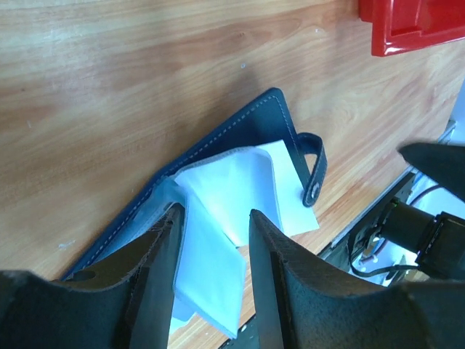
the card holder at 259,125 distance from viewpoint: 18 centimeters
L/R offset to the red bin at 415,25: 13 centimeters to the right
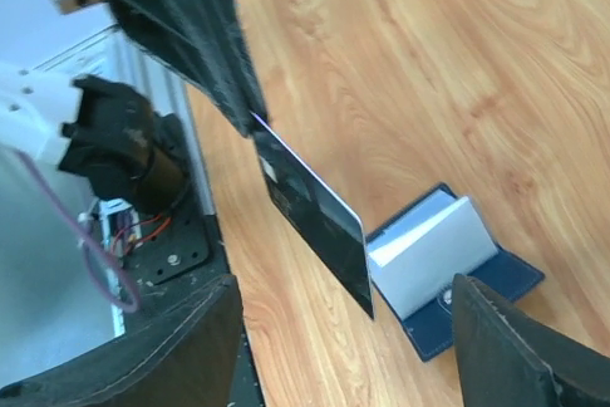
the grey credit card at 326,224 distance from viewpoint: 19 centimeters
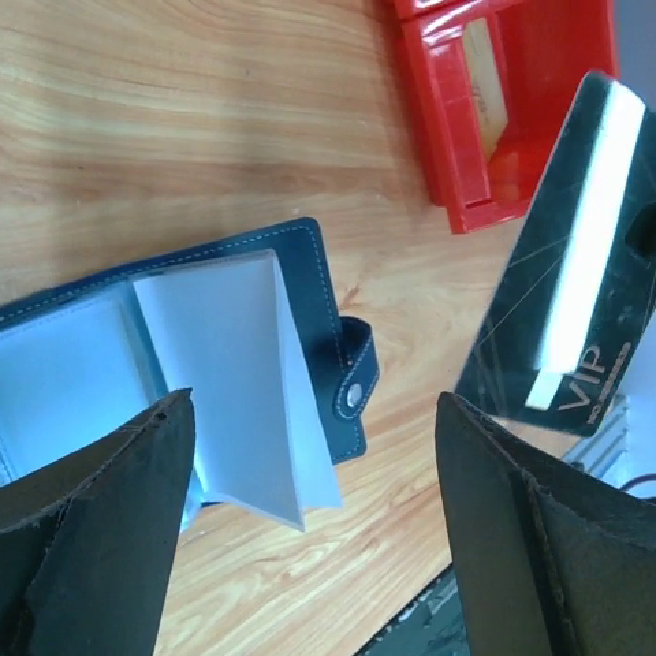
the grey credit card at 578,290 distance from viewpoint: 15 centimeters
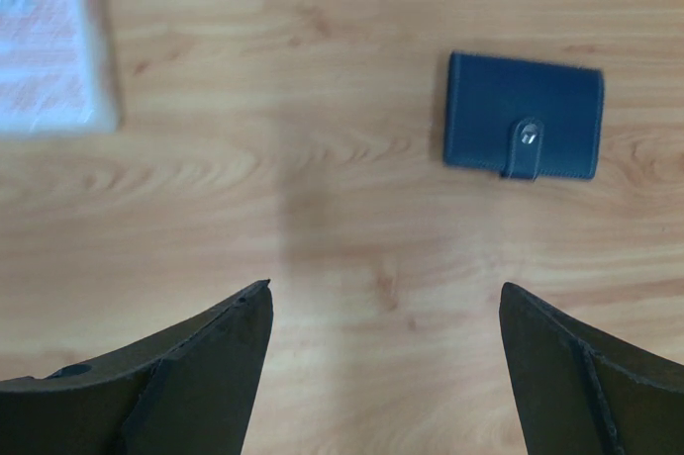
the navy card holder at 525,106 distance from viewpoint: 28 centimeters
